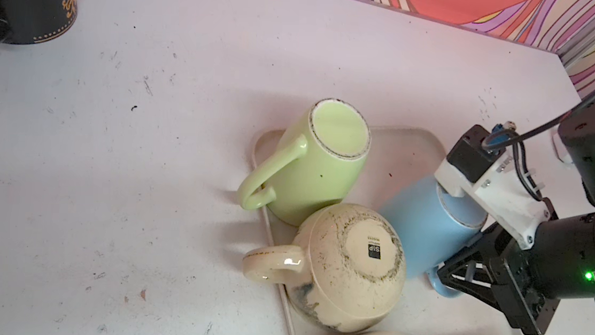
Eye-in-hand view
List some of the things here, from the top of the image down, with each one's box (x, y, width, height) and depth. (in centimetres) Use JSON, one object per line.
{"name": "green mug", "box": [238, 99, 132, 127], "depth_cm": 28.7}
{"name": "beige mug", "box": [243, 203, 163, 130], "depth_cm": 26.5}

